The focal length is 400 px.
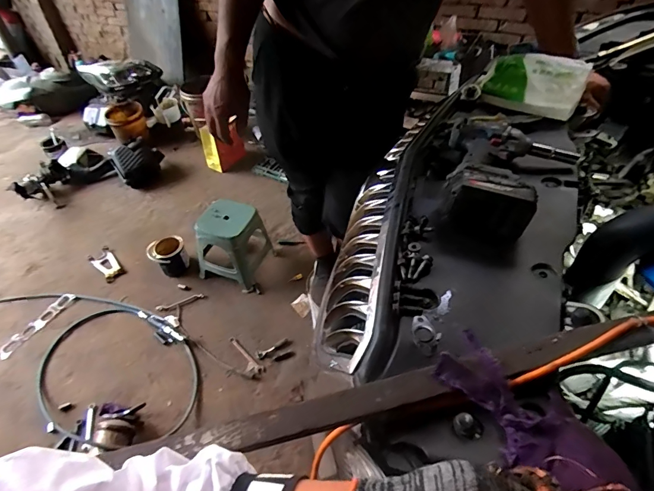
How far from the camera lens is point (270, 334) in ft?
5.88

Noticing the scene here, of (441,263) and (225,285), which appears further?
(225,285)

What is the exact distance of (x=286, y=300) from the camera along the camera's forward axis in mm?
1890

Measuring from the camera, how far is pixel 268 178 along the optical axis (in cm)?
250.5

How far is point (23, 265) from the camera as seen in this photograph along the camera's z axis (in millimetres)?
2001

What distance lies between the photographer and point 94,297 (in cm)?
188.8

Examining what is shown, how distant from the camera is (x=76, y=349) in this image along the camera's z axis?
1.66 metres

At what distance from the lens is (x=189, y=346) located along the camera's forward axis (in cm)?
168.7

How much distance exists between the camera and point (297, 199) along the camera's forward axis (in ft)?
3.97

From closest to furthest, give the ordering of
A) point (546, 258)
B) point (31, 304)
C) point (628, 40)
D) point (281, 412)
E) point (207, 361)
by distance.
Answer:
point (281, 412) → point (546, 258) → point (628, 40) → point (207, 361) → point (31, 304)

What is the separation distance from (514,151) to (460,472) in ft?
1.85

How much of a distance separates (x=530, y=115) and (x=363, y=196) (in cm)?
37.4

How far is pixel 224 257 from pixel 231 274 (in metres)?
0.09

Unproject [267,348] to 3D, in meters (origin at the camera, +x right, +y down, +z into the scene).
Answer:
(-0.271, 0.457, 1.751)

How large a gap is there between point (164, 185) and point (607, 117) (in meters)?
2.29

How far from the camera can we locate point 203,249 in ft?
6.28

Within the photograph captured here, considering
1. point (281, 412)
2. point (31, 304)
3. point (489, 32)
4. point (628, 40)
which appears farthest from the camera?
point (489, 32)

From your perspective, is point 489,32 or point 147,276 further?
point 489,32

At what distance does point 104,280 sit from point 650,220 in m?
2.13

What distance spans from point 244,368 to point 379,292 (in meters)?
1.26

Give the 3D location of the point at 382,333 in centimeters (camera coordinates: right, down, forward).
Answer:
(6.8, 11.0, 50.1)

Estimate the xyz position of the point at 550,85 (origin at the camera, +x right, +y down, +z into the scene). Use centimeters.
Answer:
(42.9, -30.9, 79.3)
